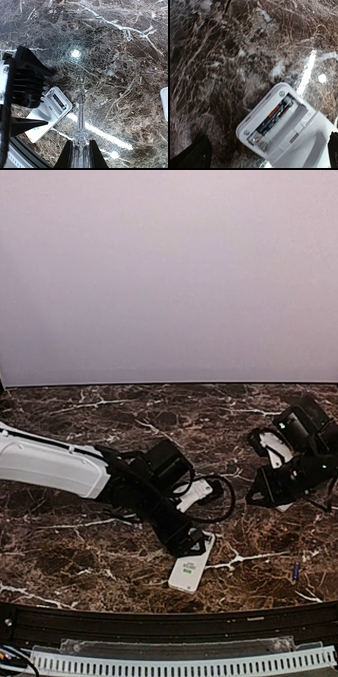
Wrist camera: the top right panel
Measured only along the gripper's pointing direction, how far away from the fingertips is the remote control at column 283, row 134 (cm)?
Around 0.5 cm
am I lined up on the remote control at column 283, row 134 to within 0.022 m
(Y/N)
Y
